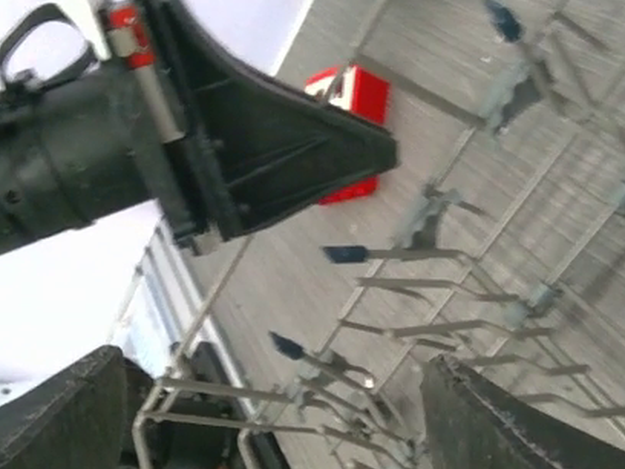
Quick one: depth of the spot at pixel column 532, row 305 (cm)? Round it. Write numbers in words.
thirty-seven centimetres
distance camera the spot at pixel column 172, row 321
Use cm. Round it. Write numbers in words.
seventy-one centimetres
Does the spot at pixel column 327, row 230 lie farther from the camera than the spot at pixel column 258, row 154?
yes
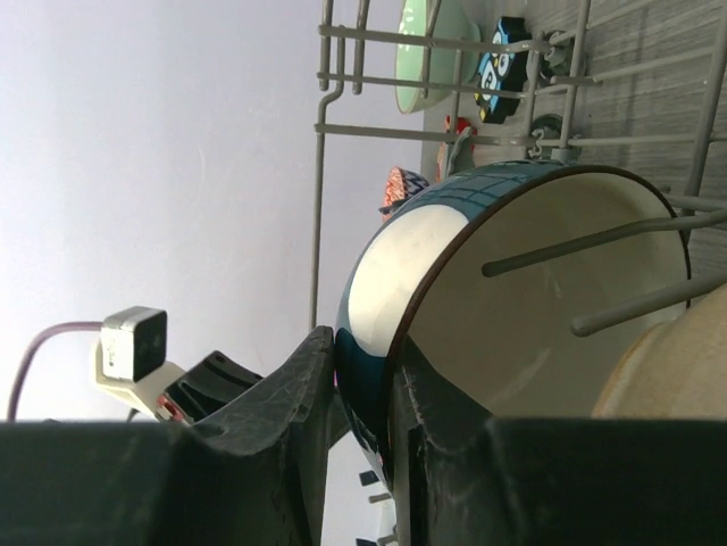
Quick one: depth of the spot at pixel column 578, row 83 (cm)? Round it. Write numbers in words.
twenty-nine centimetres
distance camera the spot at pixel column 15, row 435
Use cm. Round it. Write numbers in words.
three centimetres
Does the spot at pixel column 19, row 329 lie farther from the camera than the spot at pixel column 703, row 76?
yes
